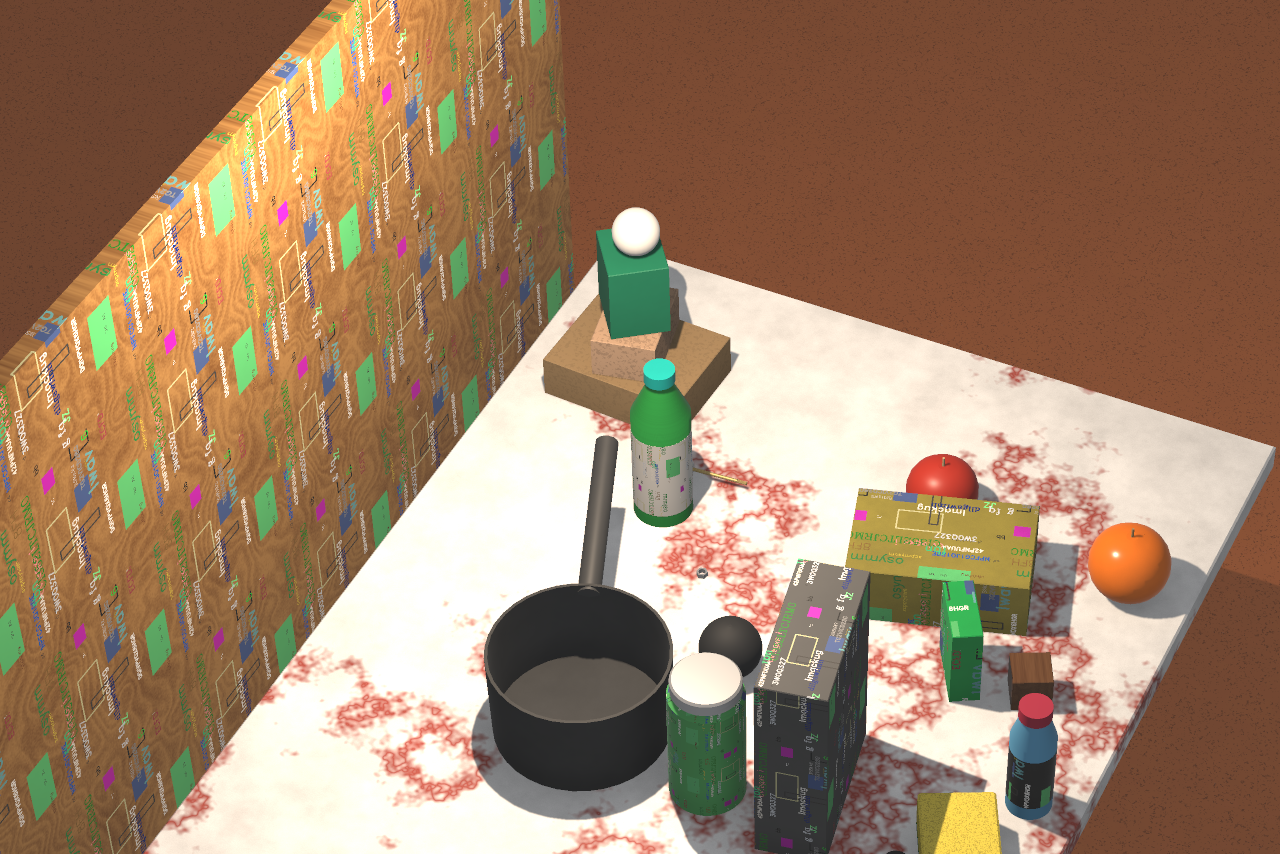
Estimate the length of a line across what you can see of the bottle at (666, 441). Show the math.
Real size: about 5.7 cm
Endpoints: (631, 443), (691, 441)
Size in the image = sqrt((691 - 631)^2 + (443 - 441)^2) = 60 px
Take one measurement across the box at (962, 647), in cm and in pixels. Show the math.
Real size: about 11.0 cm
Endpoints: (962, 581), (962, 700)
Size in the image = 700 - 581 = 119 px
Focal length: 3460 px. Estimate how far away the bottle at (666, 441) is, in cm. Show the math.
Distance = focal length * real size / size in the image = 3460 * 5.7 / 60 = 328.7 cm
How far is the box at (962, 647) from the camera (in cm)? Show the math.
Distance = focal length * real size / size in the image = 3460 * 11.0 / 119 = 319.8 cm
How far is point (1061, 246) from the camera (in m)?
4.844
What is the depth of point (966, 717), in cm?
315.2
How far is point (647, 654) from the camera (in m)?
3.175
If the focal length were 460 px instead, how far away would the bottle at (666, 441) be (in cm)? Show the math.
Distance = focal length * real size / size in the image = 460 * 5.7 / 60 = 43.7 cm
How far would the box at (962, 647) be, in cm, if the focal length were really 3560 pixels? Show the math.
Distance = focal length * real size / size in the image = 3560 * 11.0 / 119 = 329.1 cm
